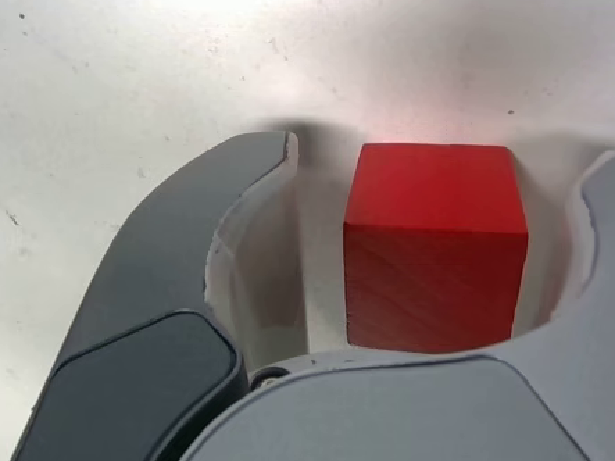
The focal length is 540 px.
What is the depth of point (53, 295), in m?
0.225
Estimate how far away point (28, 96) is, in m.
0.173
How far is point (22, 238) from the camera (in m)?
0.210
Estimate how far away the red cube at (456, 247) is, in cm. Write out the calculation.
Physical span ≈ 3.9 cm
Opposite edges: (343, 247), (526, 247)
Span in the image = 526 − 343 = 183 px
Distance = focal length × physical span ÷ span in the image = 540 × 3.9 ÷ 183 = 11.5 cm
